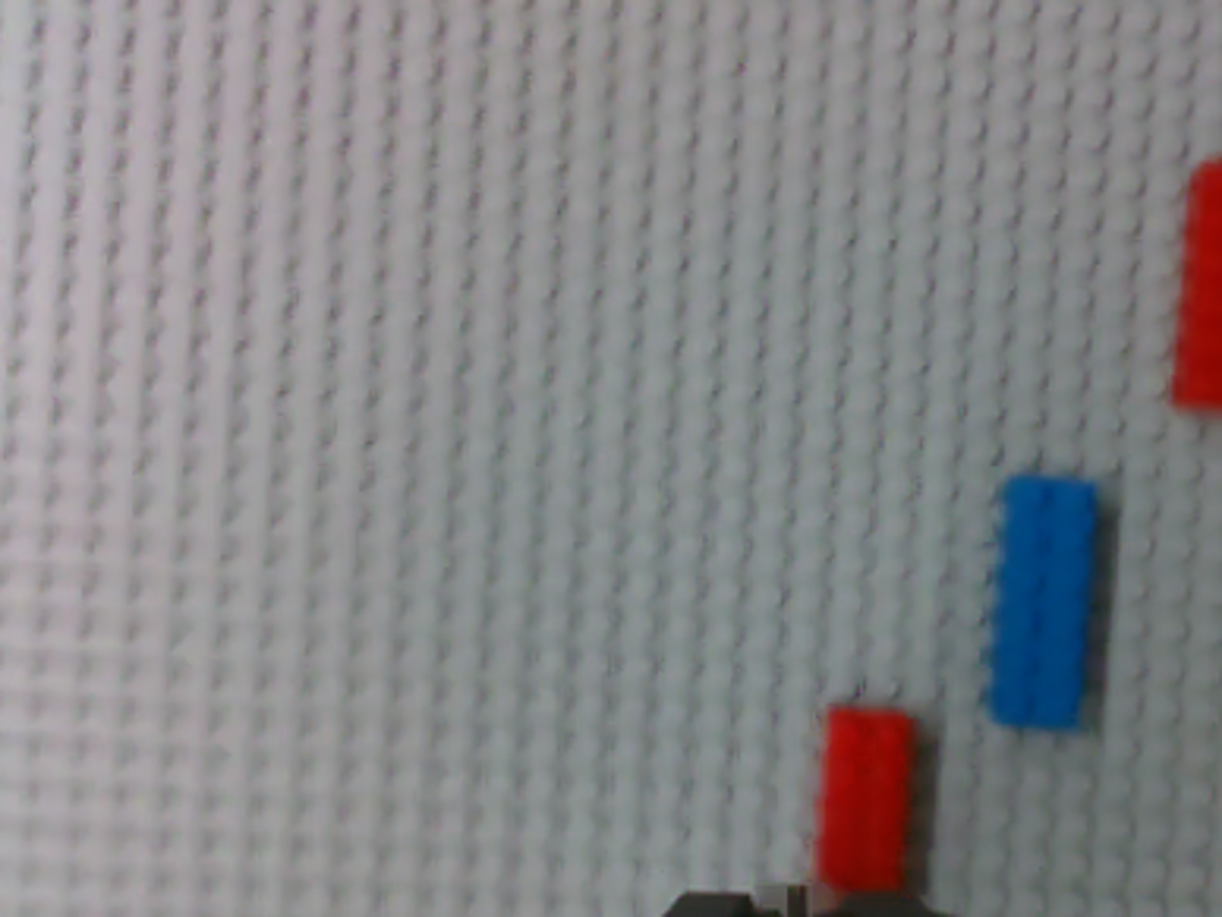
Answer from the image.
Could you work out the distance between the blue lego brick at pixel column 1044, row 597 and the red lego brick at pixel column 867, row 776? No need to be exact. about 5 centimeters
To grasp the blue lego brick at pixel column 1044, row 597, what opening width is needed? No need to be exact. about 2 centimeters
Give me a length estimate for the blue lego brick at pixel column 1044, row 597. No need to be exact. about 5 centimeters
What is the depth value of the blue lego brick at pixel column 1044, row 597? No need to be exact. about 27 centimeters
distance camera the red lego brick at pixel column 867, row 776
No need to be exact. about 27 centimeters
